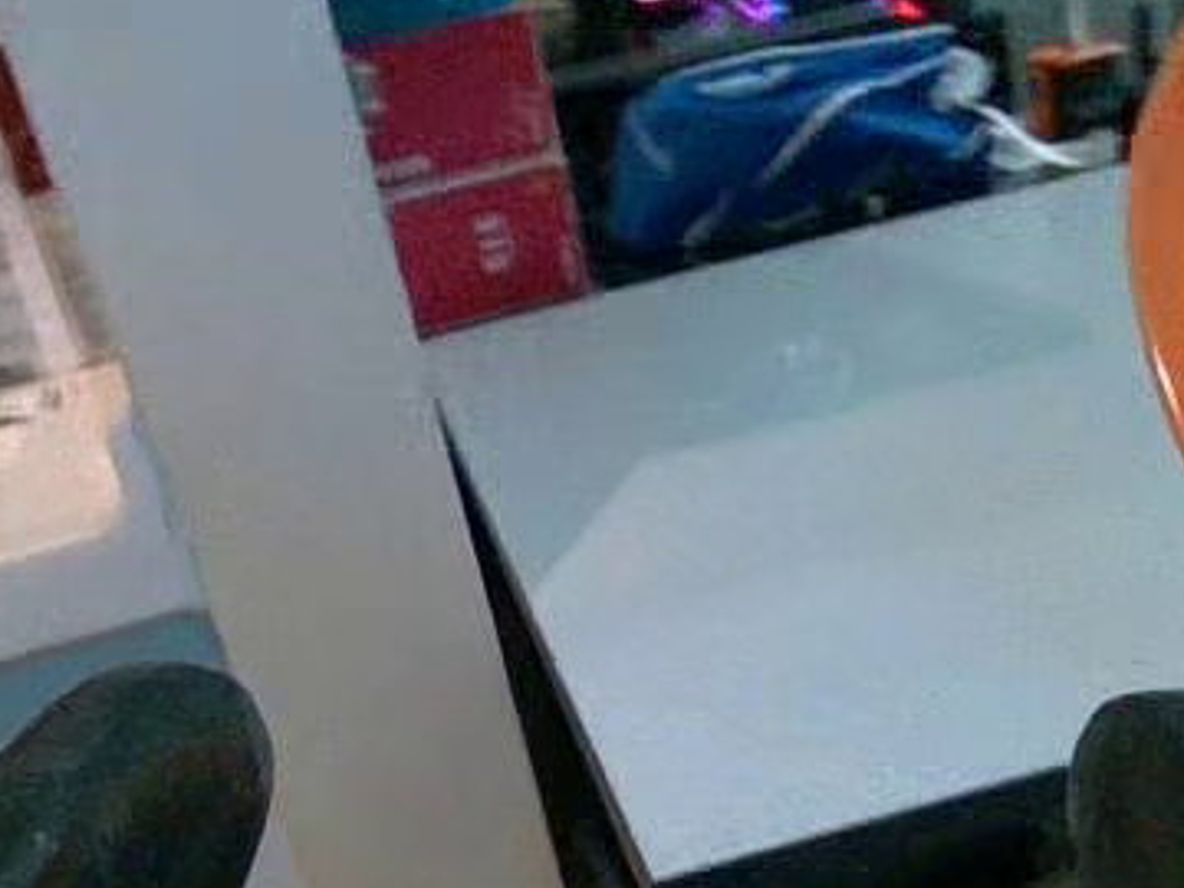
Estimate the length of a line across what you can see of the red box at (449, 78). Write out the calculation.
True span: about 9.4 cm
Opposite edges: (439, 29), (469, 170)
Span in the image = sqrt((469 - 439)^2 + (170 - 29)^2) = 144 px
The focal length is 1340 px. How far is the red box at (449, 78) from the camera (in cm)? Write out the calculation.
Depth = focal length * true span / span in the image = 1340 * 9.4 / 144 = 87.5 cm
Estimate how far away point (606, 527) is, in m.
0.521
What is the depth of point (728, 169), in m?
1.022
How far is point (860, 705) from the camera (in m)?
0.371
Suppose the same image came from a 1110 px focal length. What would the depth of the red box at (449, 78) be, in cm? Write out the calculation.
Depth = focal length * true span / span in the image = 1110 * 9.4 / 144 = 72.5 cm
